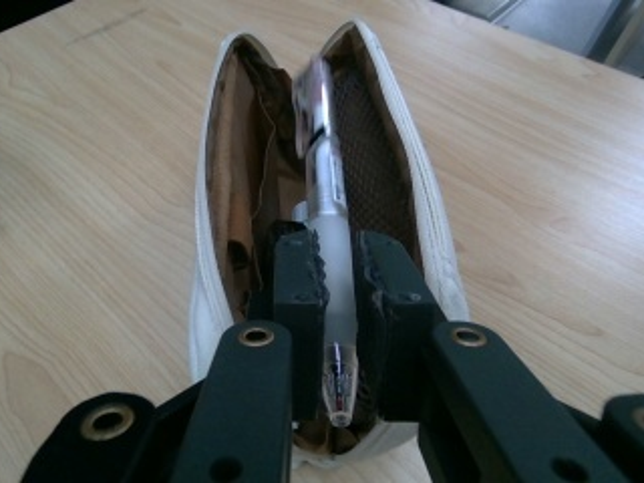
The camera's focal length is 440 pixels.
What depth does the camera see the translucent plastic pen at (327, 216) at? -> 126 millimetres.
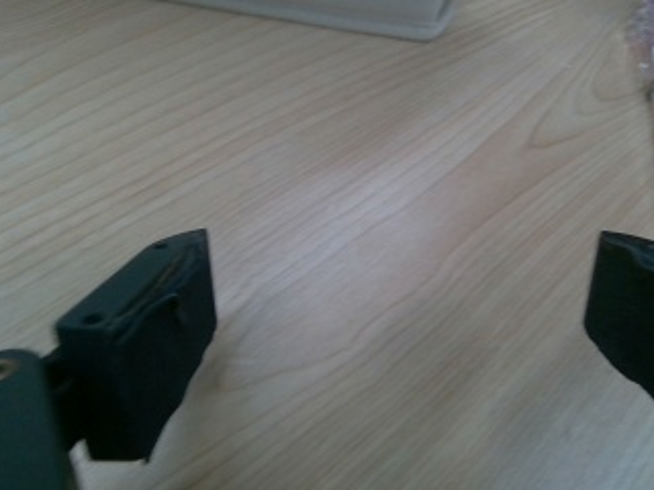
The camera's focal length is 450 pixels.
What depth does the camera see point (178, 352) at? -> 78 millimetres.
